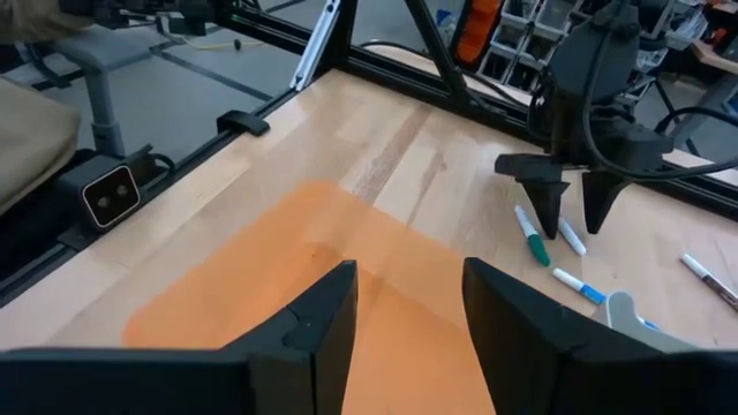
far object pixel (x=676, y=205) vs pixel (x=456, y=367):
Pixel (x=676, y=205).
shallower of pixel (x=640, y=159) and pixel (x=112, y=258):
Pixel (x=112, y=258).
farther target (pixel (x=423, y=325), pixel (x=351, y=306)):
Pixel (x=423, y=325).
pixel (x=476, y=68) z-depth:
2.231 m.
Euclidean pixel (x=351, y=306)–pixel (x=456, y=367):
0.238 m.
